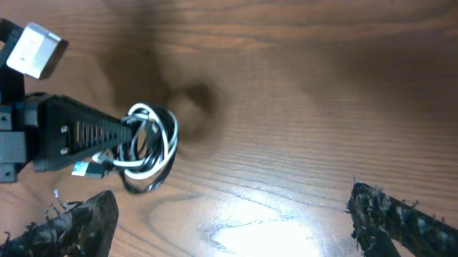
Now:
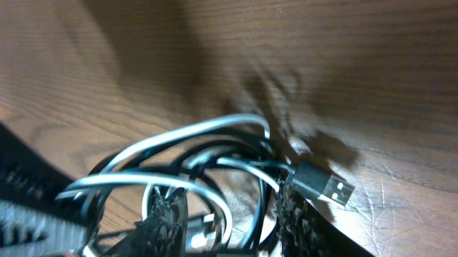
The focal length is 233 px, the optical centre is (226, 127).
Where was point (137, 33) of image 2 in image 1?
hidden
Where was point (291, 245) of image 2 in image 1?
on the gripper
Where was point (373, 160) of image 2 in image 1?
[281, 191]
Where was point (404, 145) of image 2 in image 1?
[294, 183]
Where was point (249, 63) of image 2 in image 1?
[220, 138]
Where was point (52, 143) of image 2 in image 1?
[72, 185]
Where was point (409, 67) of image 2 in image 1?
[293, 146]
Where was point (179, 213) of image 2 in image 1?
on the gripper
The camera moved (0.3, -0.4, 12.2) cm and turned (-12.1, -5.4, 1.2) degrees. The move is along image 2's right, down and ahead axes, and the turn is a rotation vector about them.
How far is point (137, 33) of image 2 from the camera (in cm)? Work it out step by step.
Match in image 1: hidden, so can't triangulate
Depth ≈ 19.2 cm
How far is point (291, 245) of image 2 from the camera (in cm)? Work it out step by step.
Match in image 1: it moves with the camera, so can't triangulate
Depth ≈ 8.3 cm
